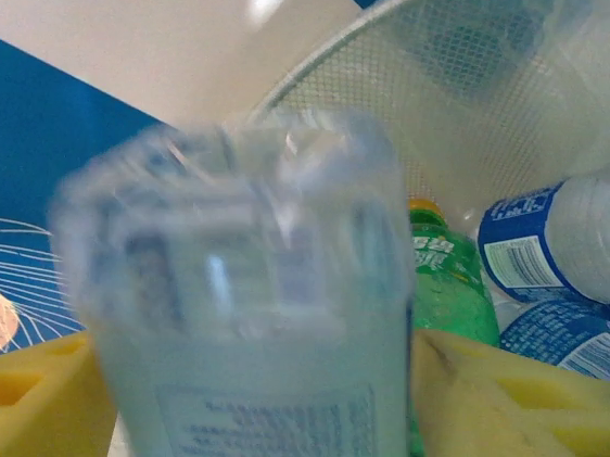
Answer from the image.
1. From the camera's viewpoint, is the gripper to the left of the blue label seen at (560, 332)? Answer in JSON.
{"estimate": true}
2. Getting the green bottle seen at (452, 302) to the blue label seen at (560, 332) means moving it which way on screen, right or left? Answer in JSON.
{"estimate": "right"}
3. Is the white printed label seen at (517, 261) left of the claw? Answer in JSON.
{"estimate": false}
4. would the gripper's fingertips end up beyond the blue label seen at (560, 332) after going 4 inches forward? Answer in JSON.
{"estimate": true}
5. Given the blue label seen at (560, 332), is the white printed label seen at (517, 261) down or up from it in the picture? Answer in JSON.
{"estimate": "up"}
